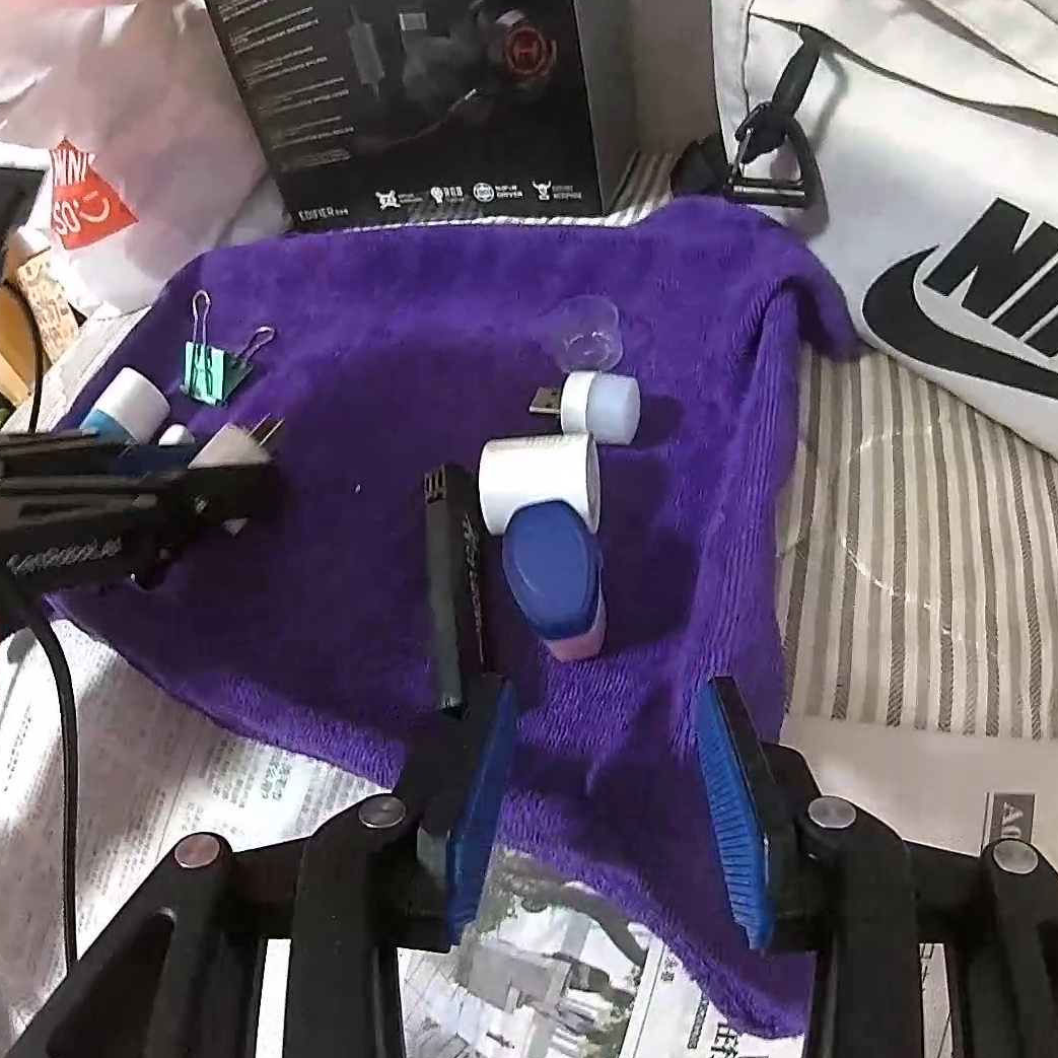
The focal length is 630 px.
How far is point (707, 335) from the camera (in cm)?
21.8
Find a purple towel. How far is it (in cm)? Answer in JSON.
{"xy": [404, 355], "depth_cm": 24.7}
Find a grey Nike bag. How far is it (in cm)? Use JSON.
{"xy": [1041, 186], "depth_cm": 12.3}
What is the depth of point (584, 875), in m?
0.129
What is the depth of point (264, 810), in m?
0.156
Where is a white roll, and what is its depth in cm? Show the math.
Position in the image: (534, 470)
Edges: (479, 486), (600, 482)
Apparent size = sqrt((600 - 479)^2 + (486 - 482)^2) = 121 px
True size: about 3.4 cm
Depth = focal length * true size / apparent size = 630 * 3.4 / 121 = 17.7 cm
